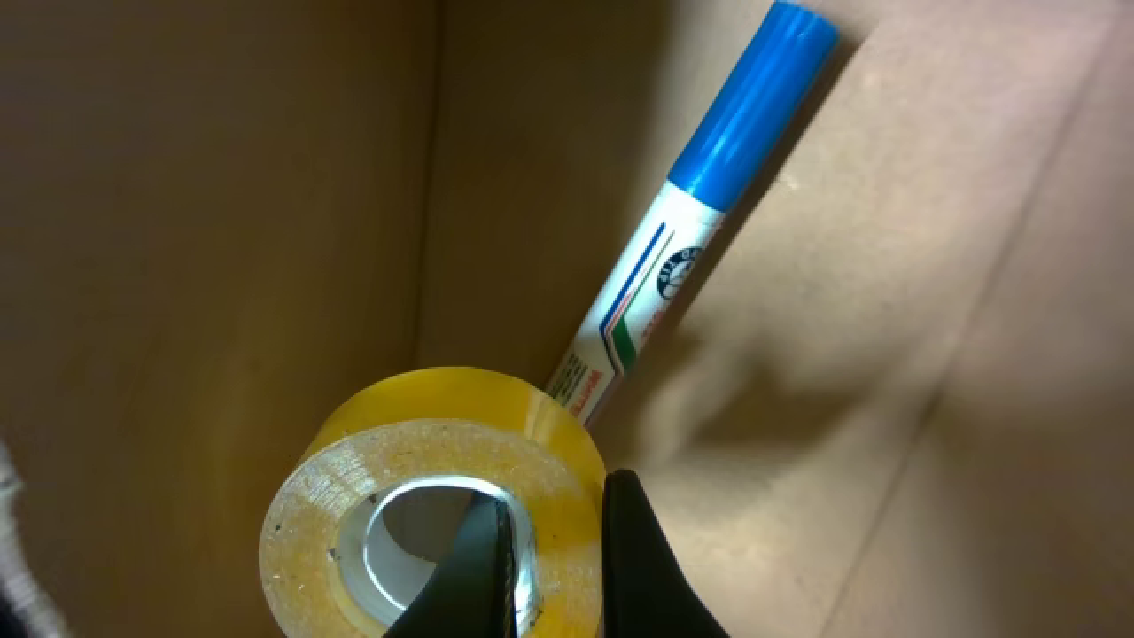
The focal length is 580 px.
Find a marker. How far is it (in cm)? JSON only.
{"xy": [757, 100], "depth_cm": 11.2}
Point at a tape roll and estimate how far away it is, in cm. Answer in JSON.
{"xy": [447, 426], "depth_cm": 8.2}
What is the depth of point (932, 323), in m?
0.129
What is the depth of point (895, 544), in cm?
15.0
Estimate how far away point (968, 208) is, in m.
0.119
